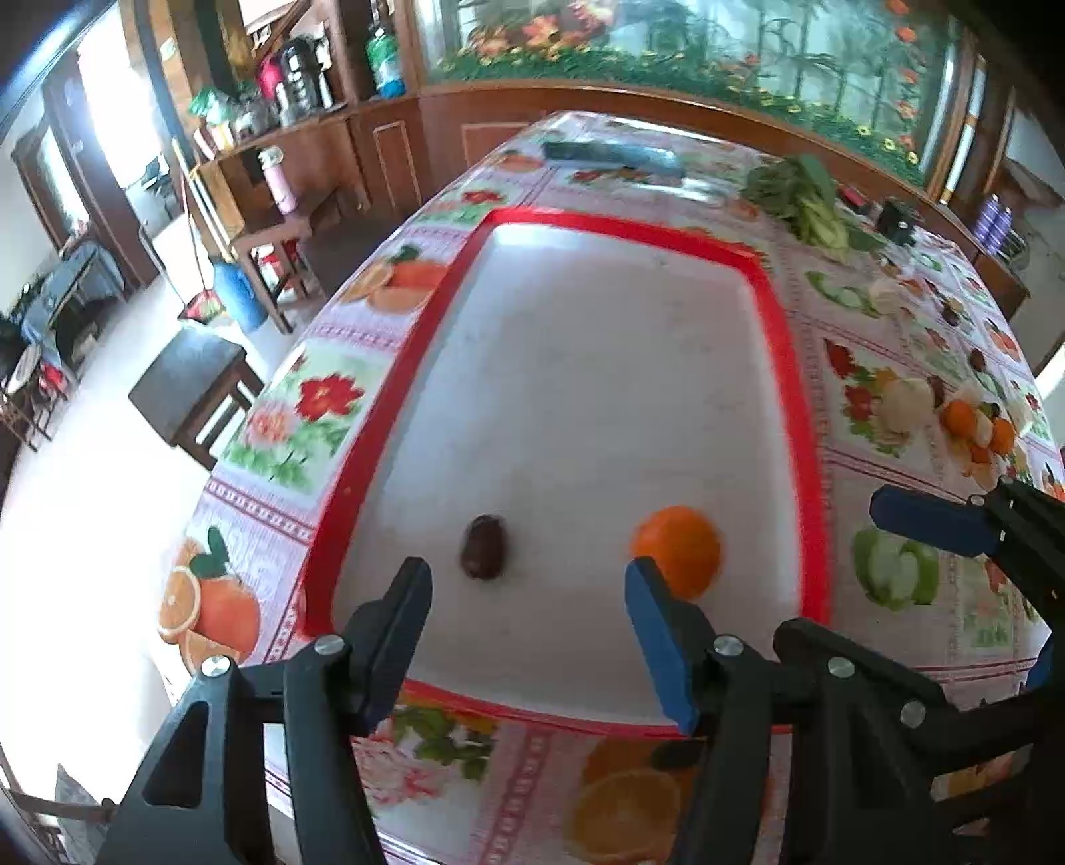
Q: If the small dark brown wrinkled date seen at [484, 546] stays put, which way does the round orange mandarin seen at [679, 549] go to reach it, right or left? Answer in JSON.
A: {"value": "left"}
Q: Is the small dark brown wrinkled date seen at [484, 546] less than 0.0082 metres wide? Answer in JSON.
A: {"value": false}
